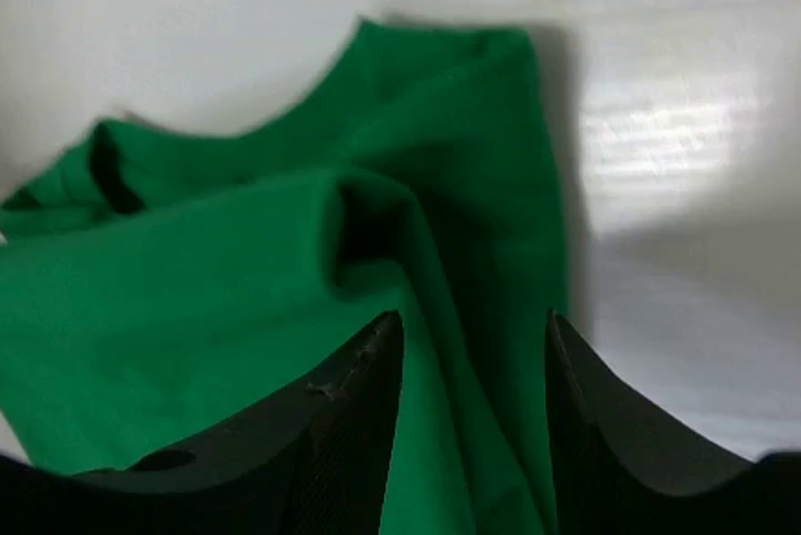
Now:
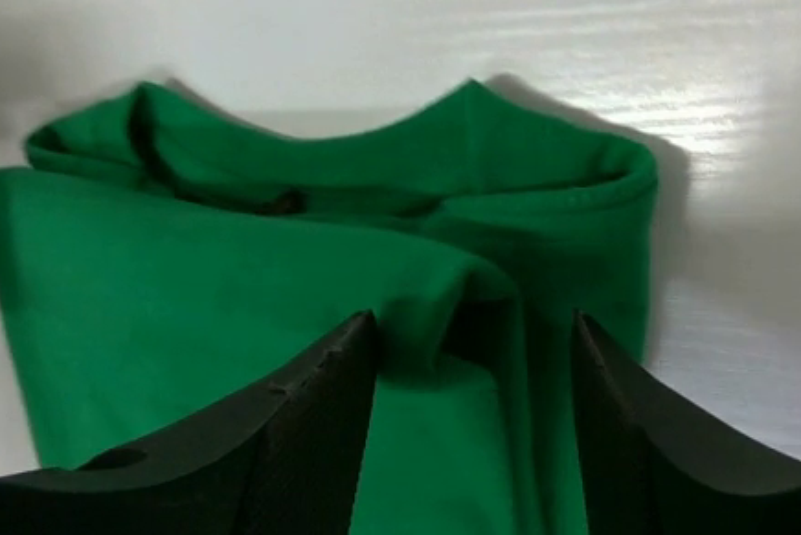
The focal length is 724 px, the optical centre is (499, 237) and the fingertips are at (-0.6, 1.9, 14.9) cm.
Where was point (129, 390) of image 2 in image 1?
[119, 410]
